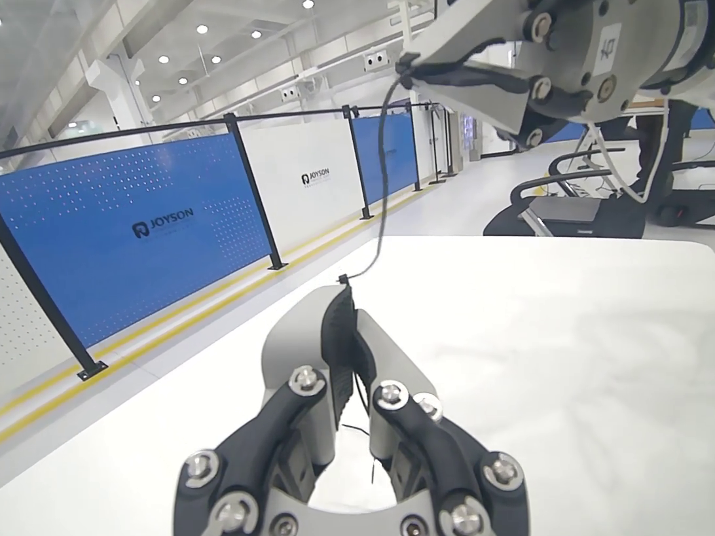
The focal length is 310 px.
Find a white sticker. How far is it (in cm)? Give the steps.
Pixel: (609, 42)
Edges: (601, 74), (613, 24)
Size in the image = √((613 - 601)² + (74 - 24)²) = 51 px
Actual size ≈ 2.0 cm
Distance = focal length × actual size / size in the image = 310 × 2.0 / 51 = 12.2 cm
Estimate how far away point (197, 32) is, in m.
4.638
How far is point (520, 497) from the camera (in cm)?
6.4
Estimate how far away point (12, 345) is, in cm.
141.0
